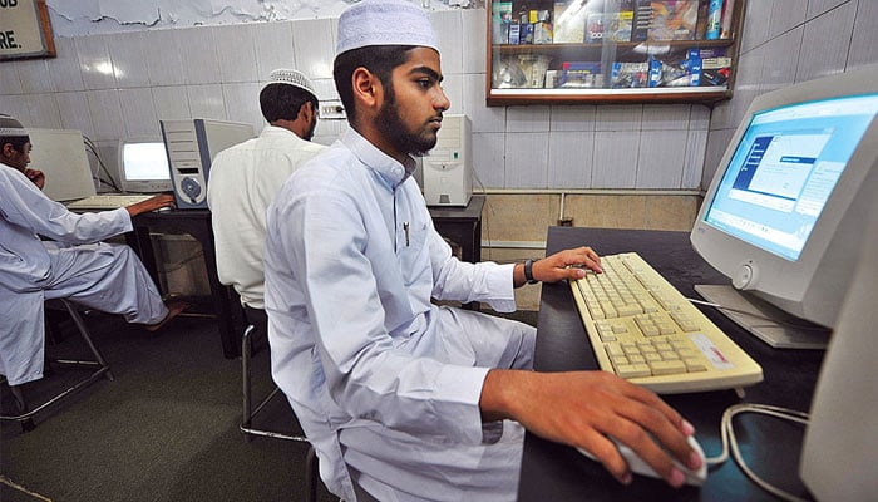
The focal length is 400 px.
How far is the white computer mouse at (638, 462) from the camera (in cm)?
35.5
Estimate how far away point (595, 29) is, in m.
1.953
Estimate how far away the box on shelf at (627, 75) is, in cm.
199.7
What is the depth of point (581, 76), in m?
2.059
